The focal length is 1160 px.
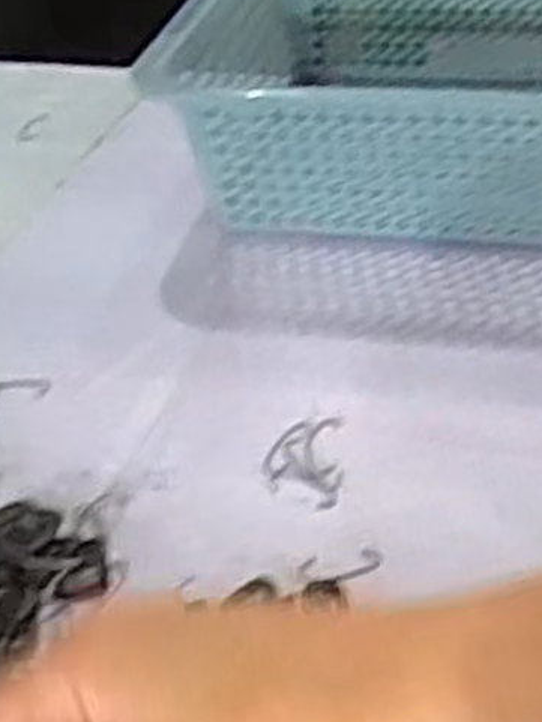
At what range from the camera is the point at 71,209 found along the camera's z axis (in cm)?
81.4

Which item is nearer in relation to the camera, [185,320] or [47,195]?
[185,320]

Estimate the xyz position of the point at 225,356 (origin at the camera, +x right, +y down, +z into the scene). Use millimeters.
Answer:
(-25, -3, 660)

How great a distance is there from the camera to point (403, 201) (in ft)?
2.320

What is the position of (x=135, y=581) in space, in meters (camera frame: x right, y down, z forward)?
(-0.059, 0.097, 0.537)

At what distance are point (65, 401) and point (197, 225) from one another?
0.157 m

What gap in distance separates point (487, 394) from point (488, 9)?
0.384 meters

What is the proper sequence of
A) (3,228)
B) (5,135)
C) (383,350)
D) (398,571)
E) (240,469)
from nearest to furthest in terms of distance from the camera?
(398,571)
(240,469)
(383,350)
(3,228)
(5,135)

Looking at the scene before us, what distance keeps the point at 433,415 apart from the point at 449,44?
386mm

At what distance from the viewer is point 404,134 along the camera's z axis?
0.662m

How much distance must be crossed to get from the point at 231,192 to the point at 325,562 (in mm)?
276

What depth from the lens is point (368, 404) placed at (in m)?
0.616

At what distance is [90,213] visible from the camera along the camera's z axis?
2.648ft

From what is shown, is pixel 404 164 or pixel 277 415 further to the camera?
pixel 404 164

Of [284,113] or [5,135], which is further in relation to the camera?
[5,135]

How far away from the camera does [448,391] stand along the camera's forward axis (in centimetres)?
62.0

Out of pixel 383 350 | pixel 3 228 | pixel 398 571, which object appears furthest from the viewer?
pixel 3 228

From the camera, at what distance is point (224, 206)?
734 millimetres

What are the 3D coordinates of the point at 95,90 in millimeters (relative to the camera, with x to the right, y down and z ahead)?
(-144, -221, 946)

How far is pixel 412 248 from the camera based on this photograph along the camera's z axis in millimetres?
719

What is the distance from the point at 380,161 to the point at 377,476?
0.206 meters

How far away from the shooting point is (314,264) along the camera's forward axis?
2.368 feet

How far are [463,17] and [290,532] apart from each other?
490 mm
